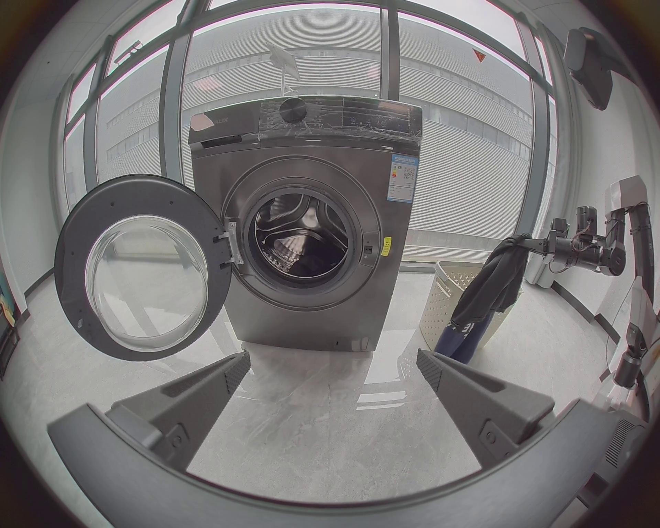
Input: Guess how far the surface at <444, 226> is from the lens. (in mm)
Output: Its depth is about 1234 mm.
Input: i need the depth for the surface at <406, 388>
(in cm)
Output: About 54.4 cm.
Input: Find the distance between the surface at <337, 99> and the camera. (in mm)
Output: Maybe 303 mm.
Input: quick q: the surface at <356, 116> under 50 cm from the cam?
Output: yes
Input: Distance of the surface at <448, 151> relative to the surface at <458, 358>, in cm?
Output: roughly 127.2 cm
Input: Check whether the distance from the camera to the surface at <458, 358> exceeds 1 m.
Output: no
